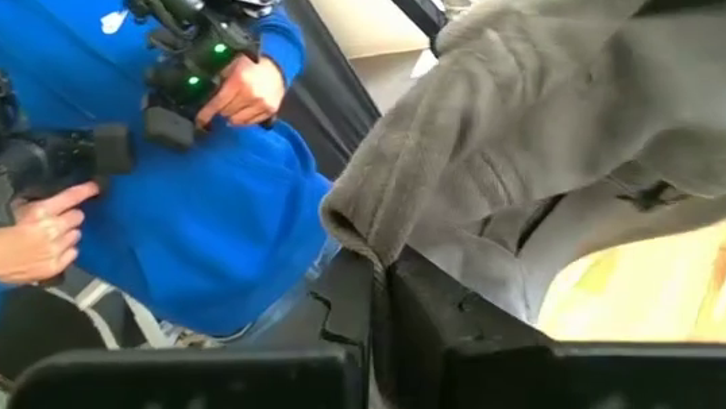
Where's the hat @ (533, 126) relative to the claw, left or right?
Right
Before grasping, in my camera's picture, do I need to go up or down to point straight at the hat @ (533, 126)?
Up
How far away from the viewer does the hat @ (533, 126) sit in cm?
12.3 cm
